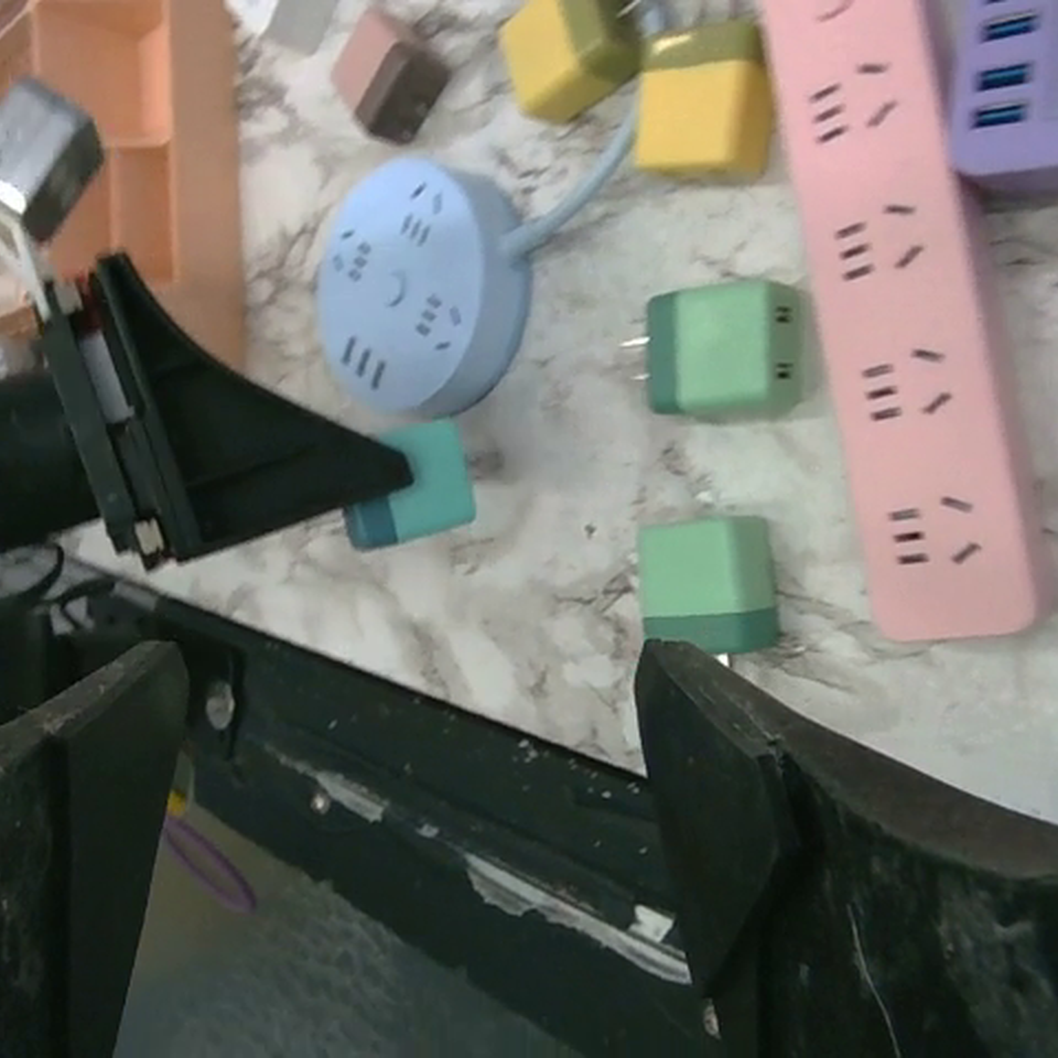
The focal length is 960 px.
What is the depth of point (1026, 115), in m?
0.24
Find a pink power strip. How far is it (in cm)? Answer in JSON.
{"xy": [959, 583], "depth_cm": 26.1}
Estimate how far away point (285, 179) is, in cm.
51.2
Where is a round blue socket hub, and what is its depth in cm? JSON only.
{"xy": [426, 292], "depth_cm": 39.9}
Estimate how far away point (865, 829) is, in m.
0.07
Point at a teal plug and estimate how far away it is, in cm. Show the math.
Pixel: (726, 347)
Opposite edges: (646, 349), (803, 349)
Size in the image = 803 - 646 = 157 px
Actual size ≈ 5.0 cm
Distance = focal length · actual size / size in the image = 960 · 5.0 / 157 = 30.6 cm
